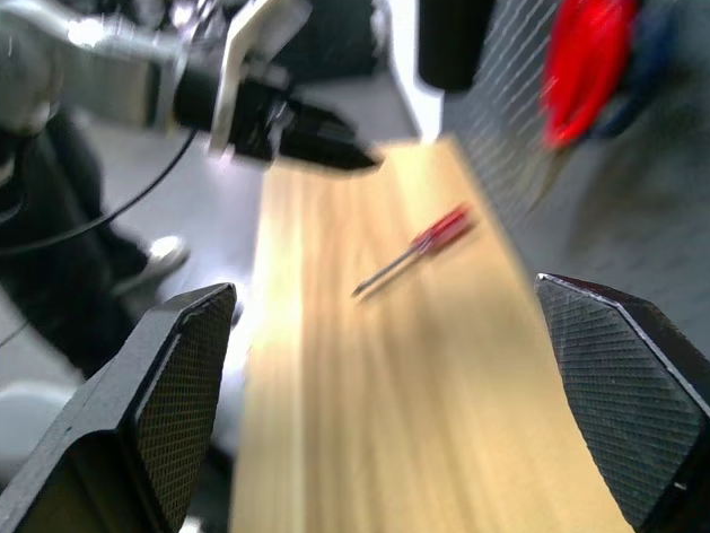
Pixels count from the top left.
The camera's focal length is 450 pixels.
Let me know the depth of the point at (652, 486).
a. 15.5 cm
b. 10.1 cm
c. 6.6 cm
c.
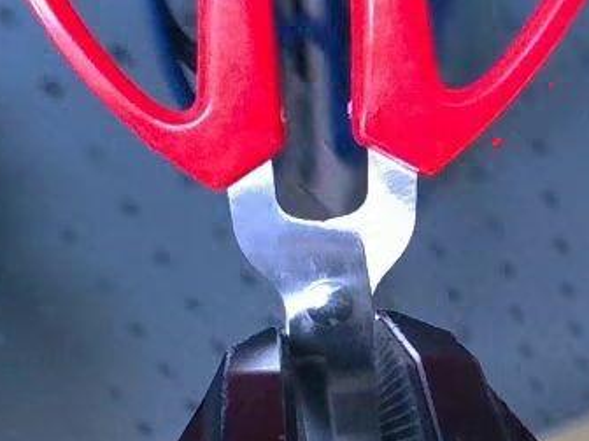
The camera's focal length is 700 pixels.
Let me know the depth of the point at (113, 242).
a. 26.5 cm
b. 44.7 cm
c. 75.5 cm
a.
